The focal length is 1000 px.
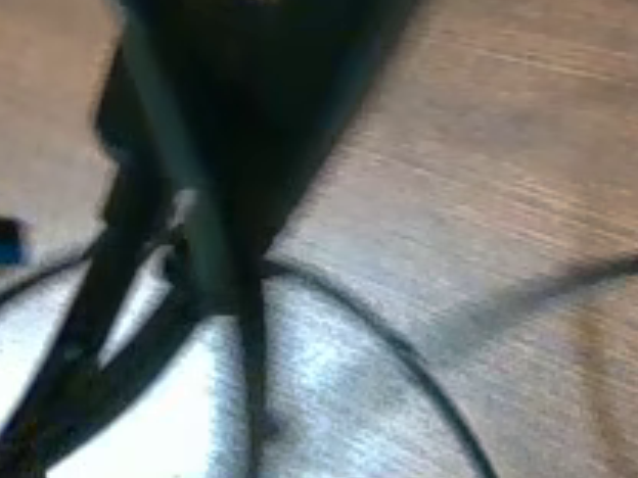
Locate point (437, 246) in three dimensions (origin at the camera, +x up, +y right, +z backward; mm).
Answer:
(-2, 41, -344)

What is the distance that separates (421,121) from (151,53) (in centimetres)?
21.0

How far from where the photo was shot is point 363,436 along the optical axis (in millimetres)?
364

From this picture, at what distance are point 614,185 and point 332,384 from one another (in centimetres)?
13.2

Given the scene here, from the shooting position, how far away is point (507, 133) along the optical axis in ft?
1.07

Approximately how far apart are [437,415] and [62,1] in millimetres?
281

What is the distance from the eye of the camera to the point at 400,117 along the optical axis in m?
0.35

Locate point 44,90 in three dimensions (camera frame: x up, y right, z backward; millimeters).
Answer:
(73, -132, -496)

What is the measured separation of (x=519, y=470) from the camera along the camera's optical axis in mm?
322

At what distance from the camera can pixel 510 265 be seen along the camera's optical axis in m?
0.32

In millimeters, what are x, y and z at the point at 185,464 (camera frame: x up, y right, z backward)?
(-91, -53, -425)

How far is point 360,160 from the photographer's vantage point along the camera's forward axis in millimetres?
366

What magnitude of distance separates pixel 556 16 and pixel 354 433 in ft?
0.54

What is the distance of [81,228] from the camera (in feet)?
1.56

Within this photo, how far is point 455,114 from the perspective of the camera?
0.34m

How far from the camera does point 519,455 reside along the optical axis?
0.32 metres
